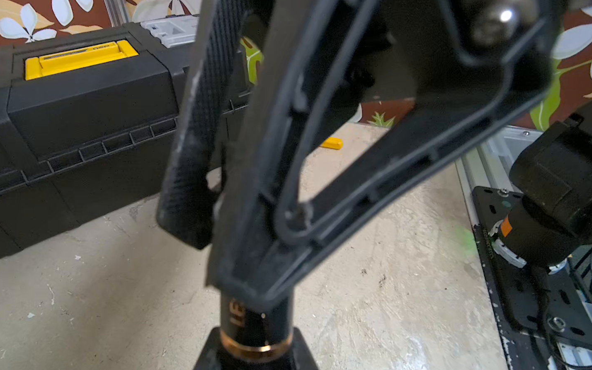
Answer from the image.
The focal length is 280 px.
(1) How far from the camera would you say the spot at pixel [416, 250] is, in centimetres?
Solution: It's about 37.5 cm away.
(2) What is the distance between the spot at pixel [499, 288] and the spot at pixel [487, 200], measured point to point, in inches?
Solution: Looks like 5.2 in.
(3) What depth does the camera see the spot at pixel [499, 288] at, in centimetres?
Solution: About 34.4 cm from the camera.
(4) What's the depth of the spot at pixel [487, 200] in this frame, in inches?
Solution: 17.1 in.
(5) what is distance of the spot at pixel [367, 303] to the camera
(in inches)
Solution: Depth: 12.5 in.
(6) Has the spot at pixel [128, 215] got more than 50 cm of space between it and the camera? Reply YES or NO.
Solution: NO
